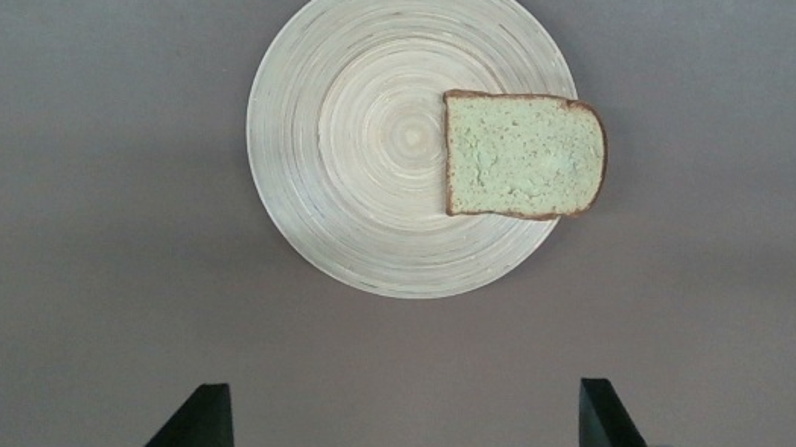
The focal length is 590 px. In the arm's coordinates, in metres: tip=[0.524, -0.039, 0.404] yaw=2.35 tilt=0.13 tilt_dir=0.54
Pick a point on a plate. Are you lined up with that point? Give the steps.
Plate: pixel (344, 117)
Where the gripper would land: (446, 150)
Error right in the picture ≈ -0.096 m
Error up in the picture ≈ 0.031 m
Picture right, in the arm's axes = (cos(yaw), sin(yaw)) = (cos(2.35), sin(2.35)) = (-0.703, 0.711)
Picture up, in the arm's axes = (-sin(yaw), cos(yaw)) = (-0.711, -0.703)
Move = error right × picture right + error up × picture up = -0.096 × (-0.703, 0.711) + 0.031 × (-0.711, -0.703) = (0.045, -0.090) m
Goal = tip + move = (0.524, -0.039) + (0.045, -0.090) = (0.569, -0.129) m
Distance to move = √(0.045² + (-0.090)²) = 0.101 m
Lined up (within 0.02 m)? 0.101 ≥ 0.02, so no
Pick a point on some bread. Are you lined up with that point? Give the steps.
Bread: pixel (526, 155)
Where the gripper would land: (446, 150)
Error right in the picture ≈ 0.071 m
Error up in the picture ≈ -0.001 m
Picture right, in the arm's axes = (cos(yaw), sin(yaw)) = (cos(2.35), sin(2.35)) = (-0.703, 0.711)
Picture up, in the arm's axes = (-sin(yaw), cos(yaw)) = (-0.711, -0.703)
Move = error right × picture right + error up × picture up = 0.071 × (-0.703, 0.711) + (-0.001) × (-0.711, -0.703) = (-0.049, 0.051) m
Goal = tip + move = (0.524, -0.039) + (-0.049, 0.051) = (0.475, 0.012) m
Distance to move = √((-0.049)² + 0.051²) = 0.071 m
Lined up (within 0.02 m)? 0.071 ≥ 0.02, so no
